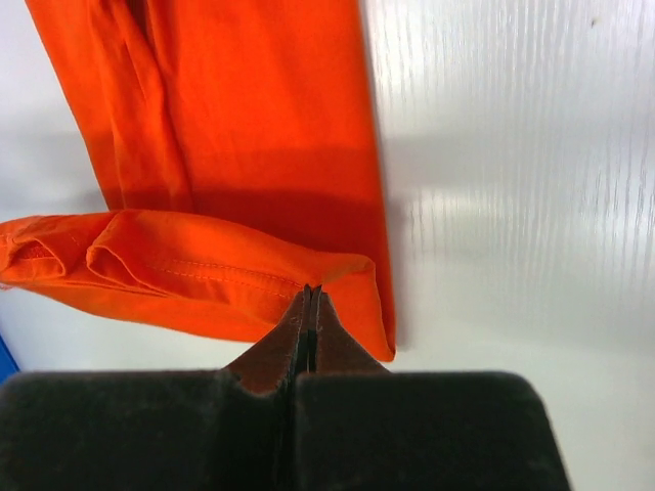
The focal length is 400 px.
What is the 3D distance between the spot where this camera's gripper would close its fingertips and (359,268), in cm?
4.5

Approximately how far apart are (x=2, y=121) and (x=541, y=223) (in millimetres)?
386

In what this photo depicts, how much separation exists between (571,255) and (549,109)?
6.4cm

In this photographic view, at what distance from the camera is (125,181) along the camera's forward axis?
0.257 meters

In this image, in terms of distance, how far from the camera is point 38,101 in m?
0.284

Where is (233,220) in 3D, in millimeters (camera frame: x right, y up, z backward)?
(-58, 16, -243)

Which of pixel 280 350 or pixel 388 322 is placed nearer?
pixel 280 350

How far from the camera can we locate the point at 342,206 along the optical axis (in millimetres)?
211

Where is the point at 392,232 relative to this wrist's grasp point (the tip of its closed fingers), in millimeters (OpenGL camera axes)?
(38, 27, -60)

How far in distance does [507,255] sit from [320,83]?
118 mm

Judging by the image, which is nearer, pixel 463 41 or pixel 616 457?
pixel 463 41

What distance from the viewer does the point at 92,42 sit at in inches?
9.19

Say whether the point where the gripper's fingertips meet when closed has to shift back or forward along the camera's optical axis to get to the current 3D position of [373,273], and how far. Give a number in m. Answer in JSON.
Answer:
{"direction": "forward", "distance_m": 0.053}

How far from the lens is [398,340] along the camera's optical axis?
0.775ft

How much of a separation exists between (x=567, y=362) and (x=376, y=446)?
207 mm

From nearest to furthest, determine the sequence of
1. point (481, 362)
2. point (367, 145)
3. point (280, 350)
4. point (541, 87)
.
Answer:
1. point (280, 350)
2. point (541, 87)
3. point (367, 145)
4. point (481, 362)

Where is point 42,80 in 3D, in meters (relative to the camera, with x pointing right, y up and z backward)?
(-0.198, 0.115, -0.273)

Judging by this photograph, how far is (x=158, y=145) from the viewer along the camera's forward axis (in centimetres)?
23.8

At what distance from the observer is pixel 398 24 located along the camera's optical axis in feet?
0.547

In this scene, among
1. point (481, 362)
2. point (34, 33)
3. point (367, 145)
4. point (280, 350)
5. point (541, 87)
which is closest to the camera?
point (280, 350)

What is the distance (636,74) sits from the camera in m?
0.142

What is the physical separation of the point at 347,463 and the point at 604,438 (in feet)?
0.791

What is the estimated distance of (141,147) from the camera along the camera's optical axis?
24.4 centimetres

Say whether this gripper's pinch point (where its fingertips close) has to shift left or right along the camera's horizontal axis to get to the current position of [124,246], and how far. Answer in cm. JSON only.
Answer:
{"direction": "left", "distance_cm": 9.0}

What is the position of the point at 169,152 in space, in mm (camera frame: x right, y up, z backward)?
(-95, 56, -237)

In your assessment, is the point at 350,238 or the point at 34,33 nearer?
the point at 350,238

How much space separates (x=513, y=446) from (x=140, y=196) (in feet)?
0.888
